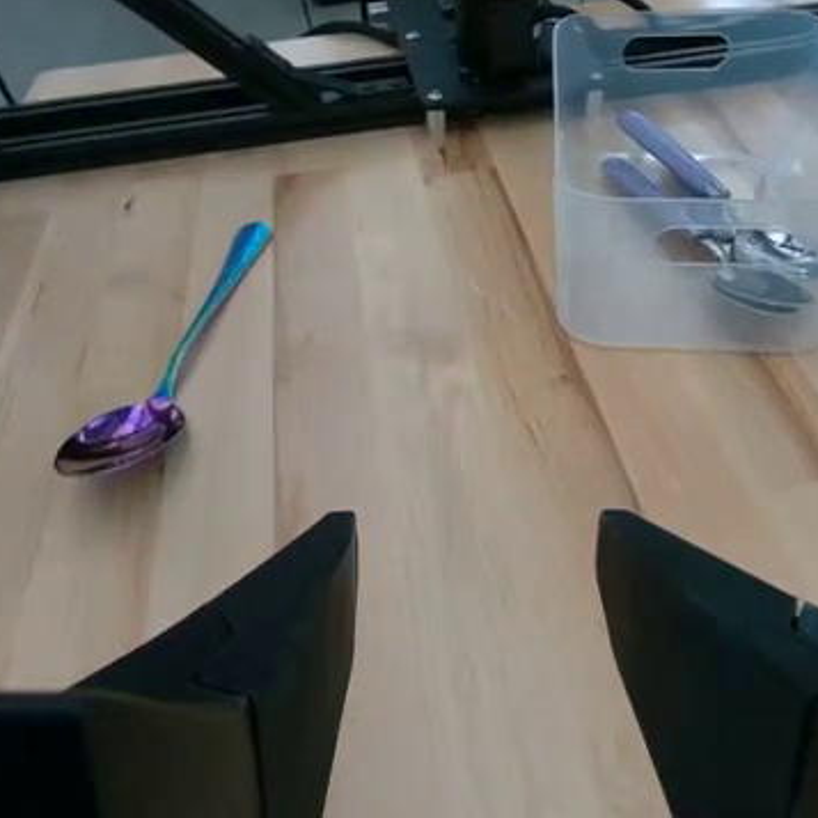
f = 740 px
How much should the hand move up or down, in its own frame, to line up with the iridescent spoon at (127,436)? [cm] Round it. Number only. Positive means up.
-6
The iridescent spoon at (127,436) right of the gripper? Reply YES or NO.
NO
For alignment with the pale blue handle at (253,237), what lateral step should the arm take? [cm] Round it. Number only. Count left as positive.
10
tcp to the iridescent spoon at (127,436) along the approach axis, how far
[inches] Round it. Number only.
7
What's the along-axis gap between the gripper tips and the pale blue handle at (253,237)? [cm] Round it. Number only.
34
